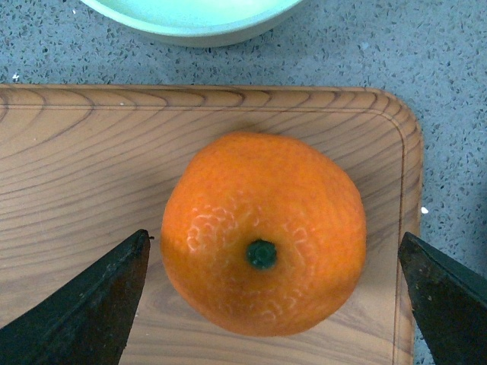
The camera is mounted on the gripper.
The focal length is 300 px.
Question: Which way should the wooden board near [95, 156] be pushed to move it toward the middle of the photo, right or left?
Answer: right

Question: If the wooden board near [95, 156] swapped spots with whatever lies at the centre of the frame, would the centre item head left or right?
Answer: left

